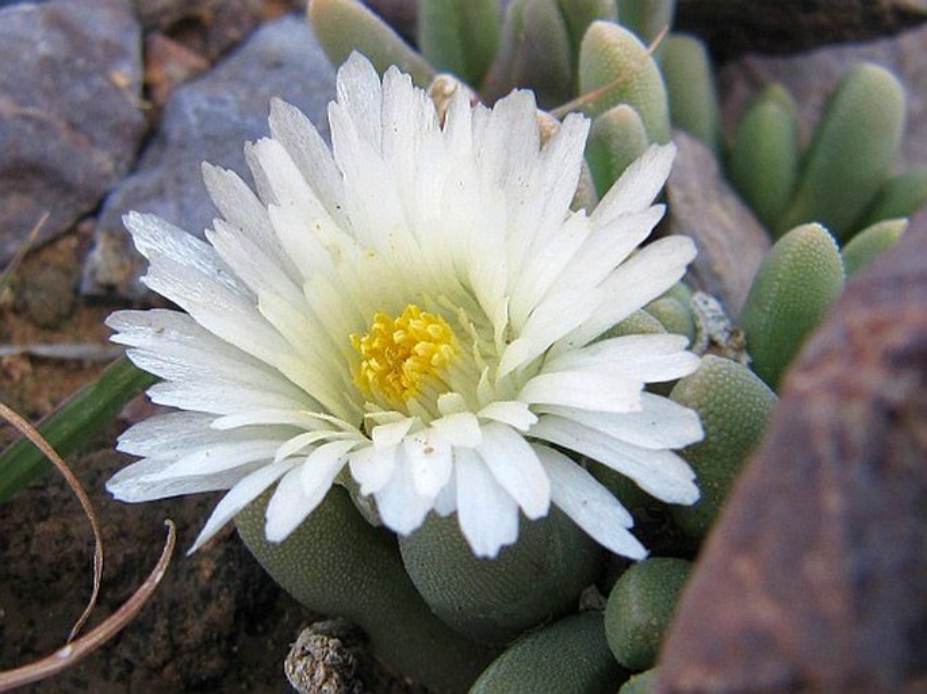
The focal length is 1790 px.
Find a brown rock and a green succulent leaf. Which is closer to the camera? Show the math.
Brown rock: pixel (713, 225), depth ~ 12.3 cm
Green succulent leaf: pixel (505, 576), depth ~ 8.8 cm
Compare the depths: 8.8 < 12.3
Answer: green succulent leaf
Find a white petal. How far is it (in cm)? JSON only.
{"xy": [642, 422], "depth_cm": 8.2}
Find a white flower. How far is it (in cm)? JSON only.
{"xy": [413, 326], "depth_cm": 9.3}
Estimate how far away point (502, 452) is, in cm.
8.1
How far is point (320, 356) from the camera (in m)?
0.093
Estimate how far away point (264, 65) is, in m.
0.140
